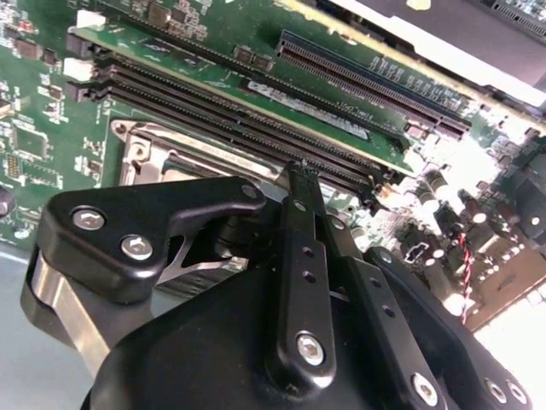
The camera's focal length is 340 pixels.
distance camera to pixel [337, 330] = 0.081 m.
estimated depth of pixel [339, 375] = 0.069 m.
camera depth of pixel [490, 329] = 0.173 m.
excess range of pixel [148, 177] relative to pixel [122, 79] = 0.026 m.
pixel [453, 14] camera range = 0.071 m.
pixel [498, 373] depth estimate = 0.083 m.
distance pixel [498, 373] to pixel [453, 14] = 0.085 m.
